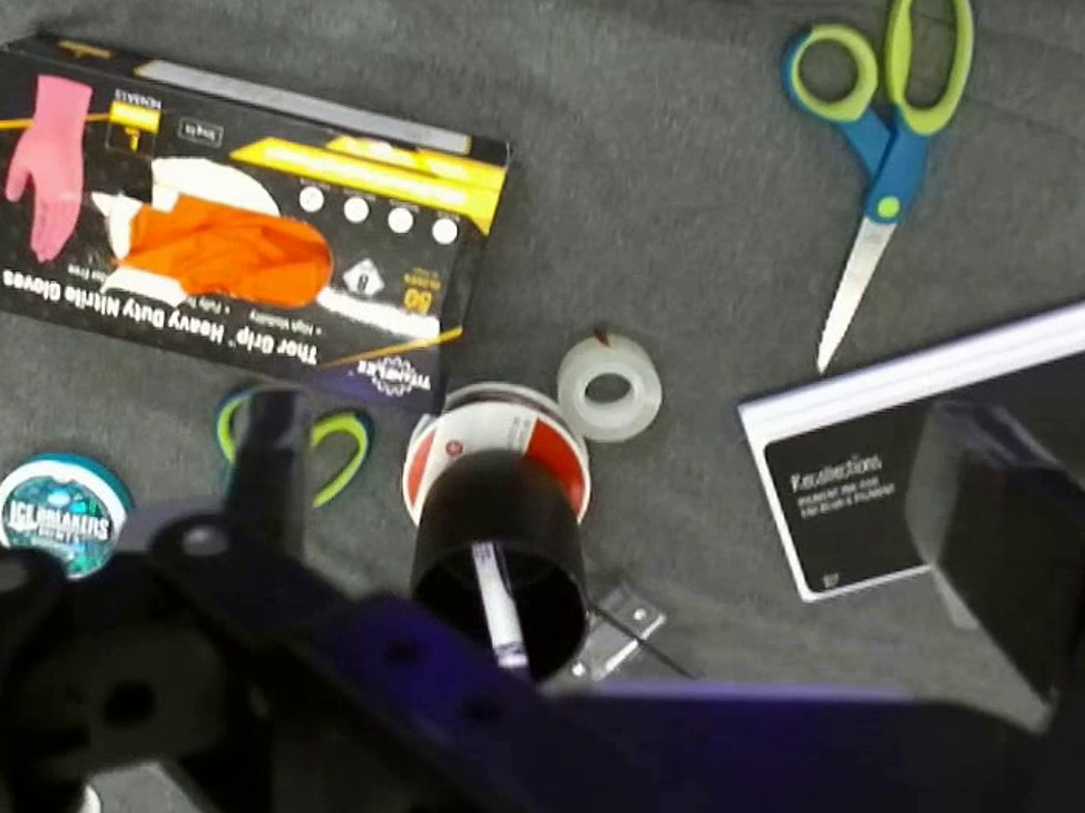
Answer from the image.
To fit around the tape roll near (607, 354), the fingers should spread 5.2 cm.
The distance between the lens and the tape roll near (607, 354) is 59.3 cm.
